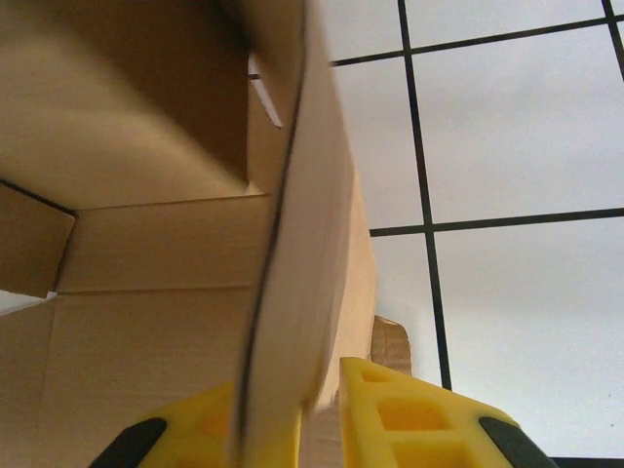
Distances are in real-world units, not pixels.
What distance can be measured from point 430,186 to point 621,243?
0.085 meters

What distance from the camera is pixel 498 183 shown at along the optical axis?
0.183 m

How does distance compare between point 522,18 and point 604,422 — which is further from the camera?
point 522,18

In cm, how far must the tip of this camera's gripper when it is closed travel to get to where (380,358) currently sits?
8.7

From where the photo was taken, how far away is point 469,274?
175 millimetres

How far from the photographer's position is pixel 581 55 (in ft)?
0.625

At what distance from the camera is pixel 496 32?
0.663ft

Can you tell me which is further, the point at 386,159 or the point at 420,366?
the point at 386,159

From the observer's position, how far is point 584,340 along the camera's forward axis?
0.525 ft

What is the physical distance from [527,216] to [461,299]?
0.050m

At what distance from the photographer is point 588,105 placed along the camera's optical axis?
184 mm

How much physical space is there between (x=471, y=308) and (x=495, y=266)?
0.022 meters

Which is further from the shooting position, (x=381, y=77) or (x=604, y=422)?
(x=381, y=77)

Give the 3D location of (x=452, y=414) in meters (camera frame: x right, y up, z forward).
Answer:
(0.023, -0.029, 0.064)

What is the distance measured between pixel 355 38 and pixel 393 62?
28 mm

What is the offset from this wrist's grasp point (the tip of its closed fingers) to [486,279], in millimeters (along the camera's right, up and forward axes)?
(77, 16, 80)

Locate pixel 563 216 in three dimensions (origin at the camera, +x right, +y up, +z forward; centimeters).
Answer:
(11.4, 1.0, 17.3)

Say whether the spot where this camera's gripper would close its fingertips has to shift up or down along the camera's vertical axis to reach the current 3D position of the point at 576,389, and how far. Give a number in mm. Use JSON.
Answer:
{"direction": "down", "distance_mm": 28}

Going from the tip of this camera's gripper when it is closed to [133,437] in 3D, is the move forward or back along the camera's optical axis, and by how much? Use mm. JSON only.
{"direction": "back", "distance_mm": 34}

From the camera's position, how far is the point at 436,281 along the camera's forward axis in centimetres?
17.7

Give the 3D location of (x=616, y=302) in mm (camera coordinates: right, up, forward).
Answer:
(129, -27, 161)

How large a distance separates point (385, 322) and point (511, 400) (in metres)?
0.060

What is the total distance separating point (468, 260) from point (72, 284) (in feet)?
0.662

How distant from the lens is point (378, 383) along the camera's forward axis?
7.6 centimetres

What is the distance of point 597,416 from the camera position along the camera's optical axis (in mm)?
153
